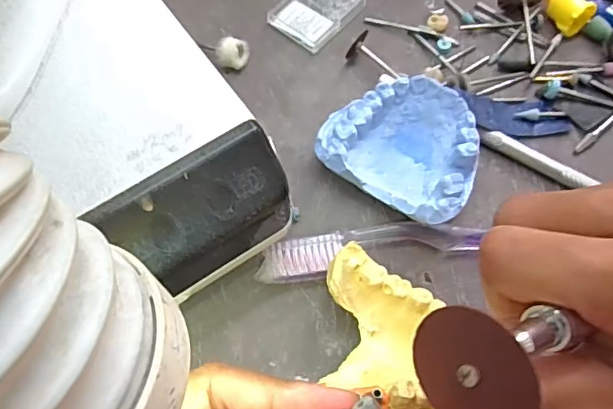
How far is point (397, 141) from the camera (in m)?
0.233
